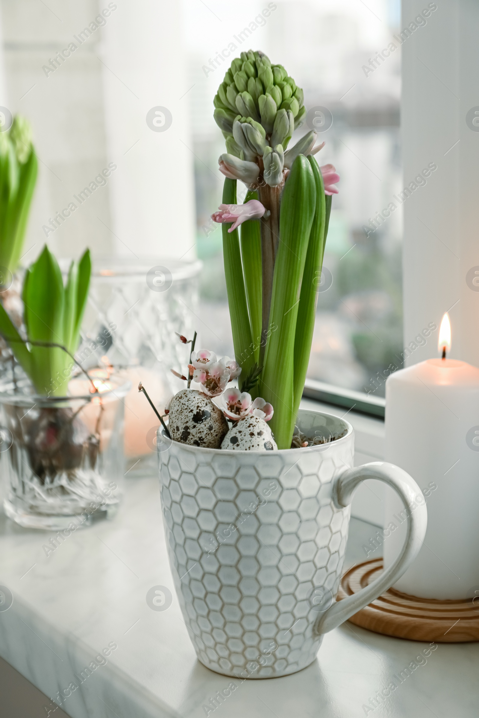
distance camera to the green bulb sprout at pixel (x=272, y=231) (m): 0.432
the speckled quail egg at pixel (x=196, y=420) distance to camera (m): 0.429
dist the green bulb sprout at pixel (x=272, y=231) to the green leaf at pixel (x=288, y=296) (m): 0.033
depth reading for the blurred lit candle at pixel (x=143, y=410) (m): 0.698
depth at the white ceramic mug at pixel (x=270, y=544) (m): 0.416
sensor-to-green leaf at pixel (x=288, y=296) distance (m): 0.419
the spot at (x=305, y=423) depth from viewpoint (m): 0.471
